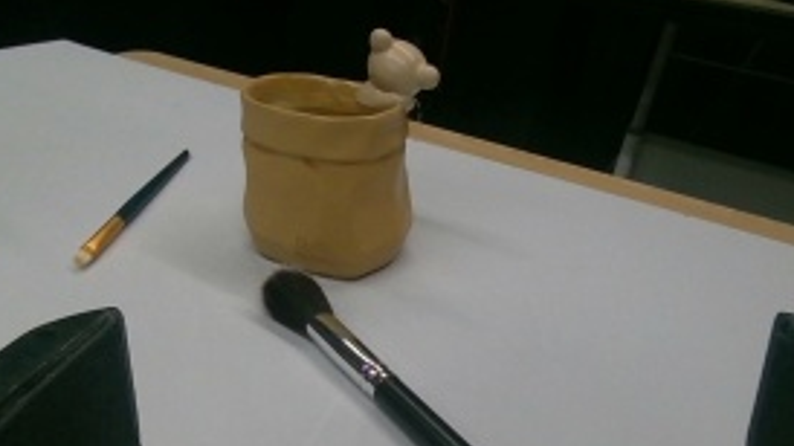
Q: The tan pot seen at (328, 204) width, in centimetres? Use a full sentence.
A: A grasp on the tan pot seen at (328, 204) requires a jaw opening of about 7.3 centimetres.
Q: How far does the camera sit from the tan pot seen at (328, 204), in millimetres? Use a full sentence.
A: Looking through the camera, the tan pot seen at (328, 204) is about 281 millimetres away.
